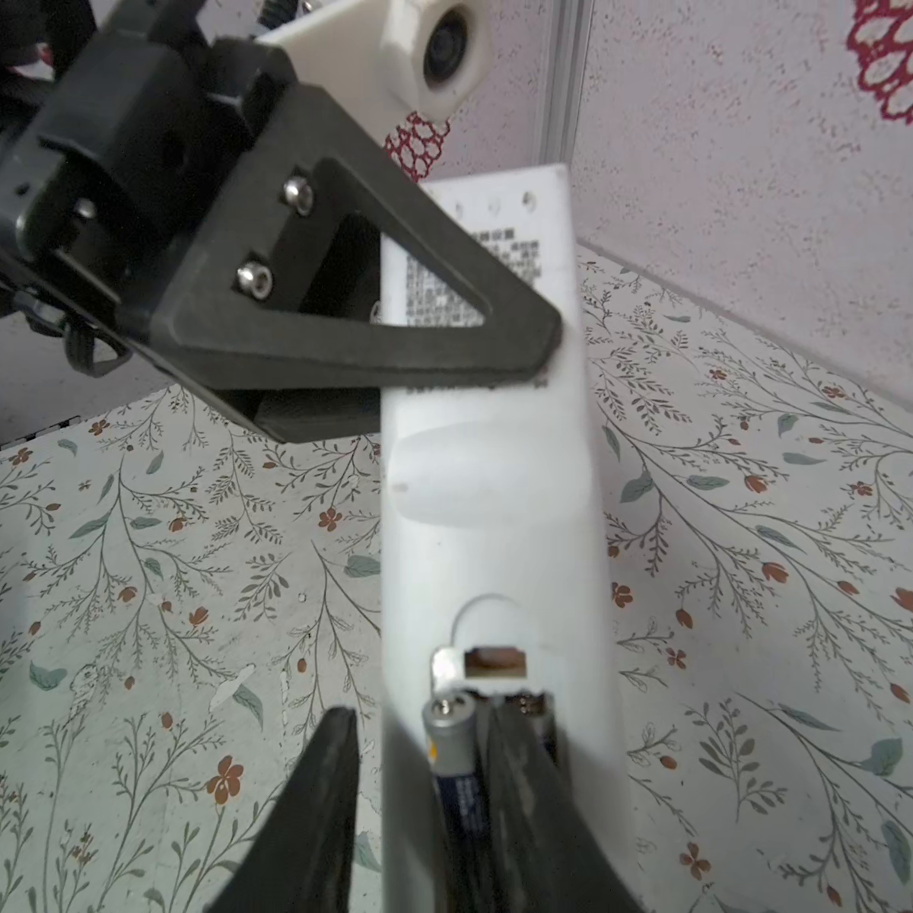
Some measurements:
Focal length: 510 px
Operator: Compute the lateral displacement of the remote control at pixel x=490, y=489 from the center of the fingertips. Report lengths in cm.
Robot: right by 1.5 centimetres
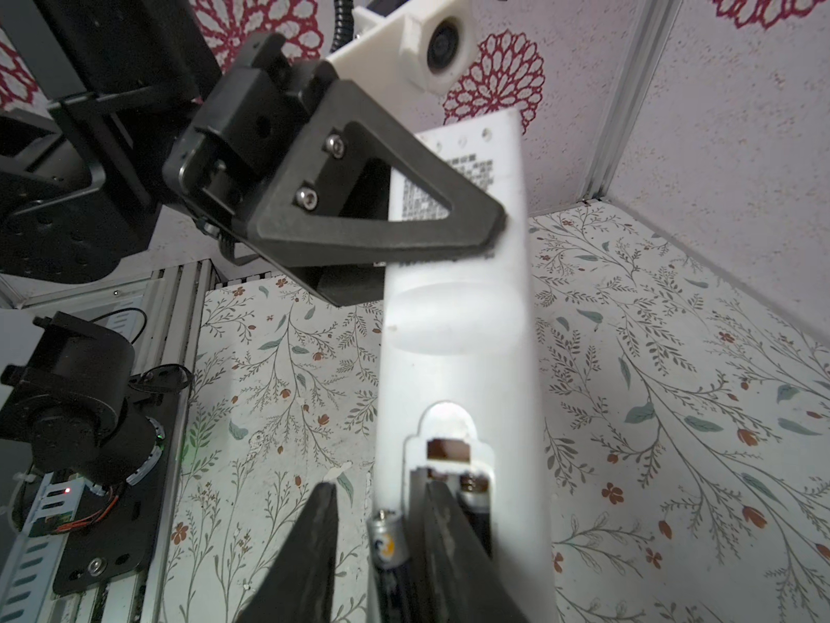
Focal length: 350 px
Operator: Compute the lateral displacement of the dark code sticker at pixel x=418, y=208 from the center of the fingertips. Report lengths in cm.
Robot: right by 1.5 centimetres
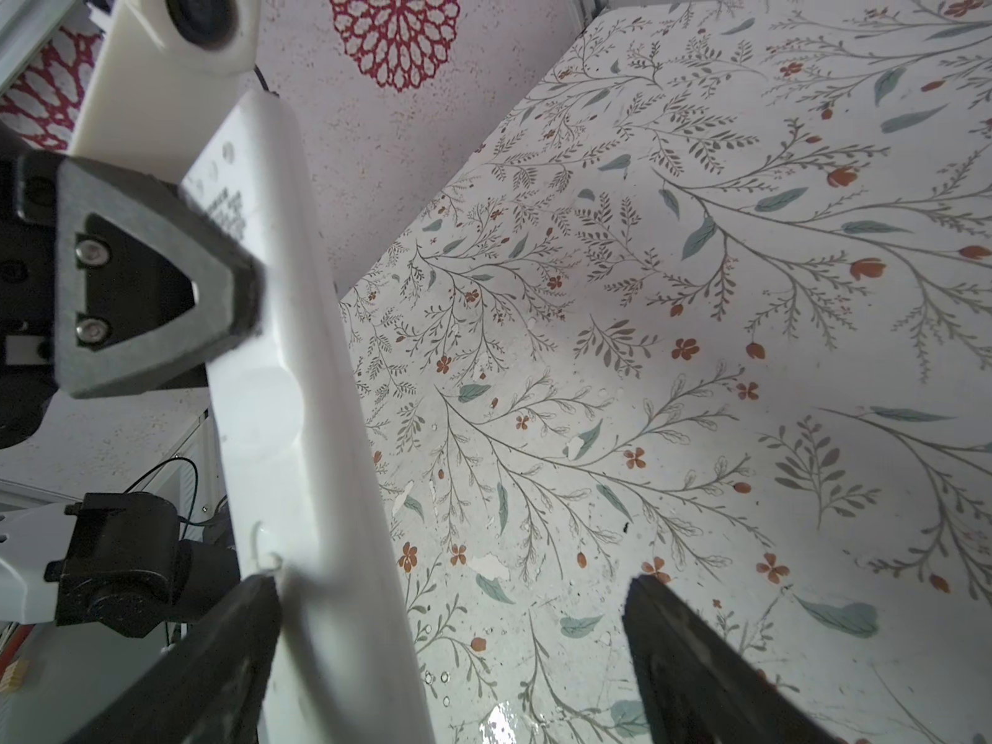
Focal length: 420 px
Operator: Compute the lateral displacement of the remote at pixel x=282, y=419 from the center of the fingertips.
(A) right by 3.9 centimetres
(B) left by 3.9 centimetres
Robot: (B)
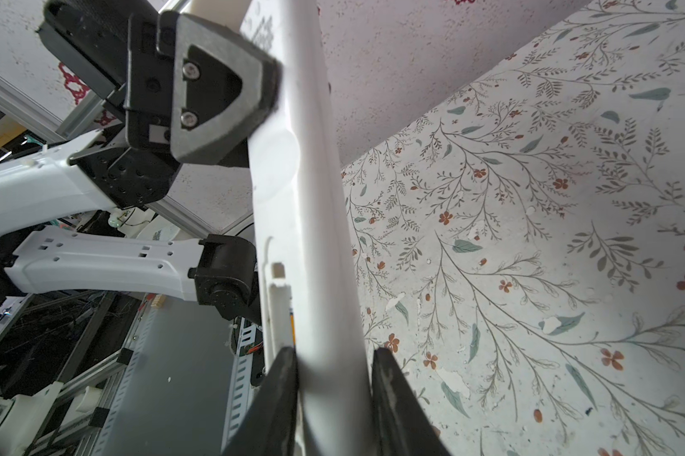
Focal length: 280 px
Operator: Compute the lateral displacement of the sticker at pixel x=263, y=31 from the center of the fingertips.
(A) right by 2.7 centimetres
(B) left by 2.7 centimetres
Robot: (B)
